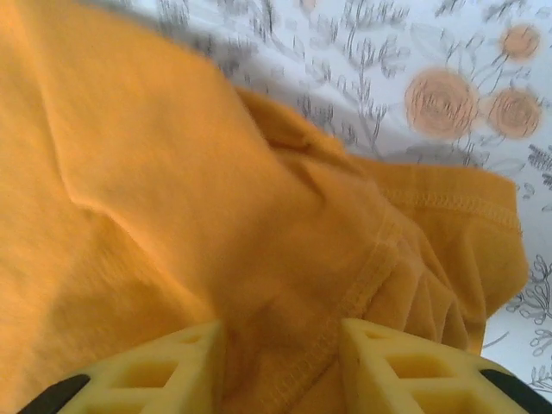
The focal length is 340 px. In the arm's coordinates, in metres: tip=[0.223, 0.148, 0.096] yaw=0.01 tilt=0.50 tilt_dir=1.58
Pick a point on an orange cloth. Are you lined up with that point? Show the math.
Orange cloth: at (171, 200)
Going straight down, the gripper lands at: (282, 330)
Gap right in the image: about -0.036 m
Gap up in the image: about 0.039 m
Image right, in the arm's axes = (cos(yaw), sin(yaw)) = (cos(0.01), sin(0.01)) = (1.000, 0.010)
Image up, in the arm's axes = (-sin(yaw), cos(yaw)) = (-0.010, 1.000)
Move = gap right * image right + gap up * image up = -0.036 * (1.000, 0.010) + 0.039 * (-0.010, 1.000) = (-0.036, 0.039) m
Goal = tip + move = (0.223, 0.148) + (-0.036, 0.039) = (0.187, 0.187) m
Length of the move = sqrt((-0.036)^2 + 0.039^2) = 0.053 m
Lined up (within 0.02 m)? 0.053 >= 0.02, so no
